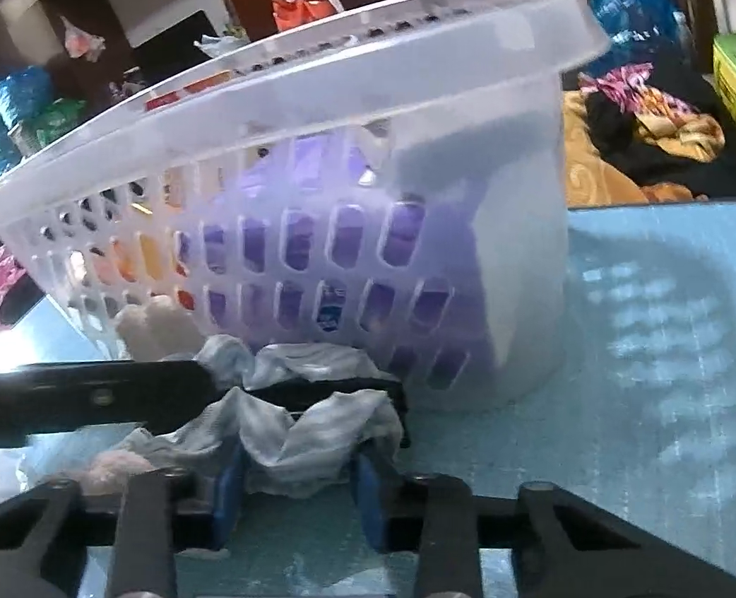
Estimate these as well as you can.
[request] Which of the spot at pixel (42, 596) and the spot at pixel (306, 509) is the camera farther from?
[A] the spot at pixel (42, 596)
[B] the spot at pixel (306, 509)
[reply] [B] the spot at pixel (306, 509)
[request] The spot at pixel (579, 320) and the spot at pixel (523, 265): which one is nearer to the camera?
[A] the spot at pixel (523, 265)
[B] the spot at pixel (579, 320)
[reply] [A] the spot at pixel (523, 265)
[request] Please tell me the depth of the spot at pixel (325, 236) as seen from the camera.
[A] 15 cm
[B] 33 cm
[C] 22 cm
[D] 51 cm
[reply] [A] 15 cm
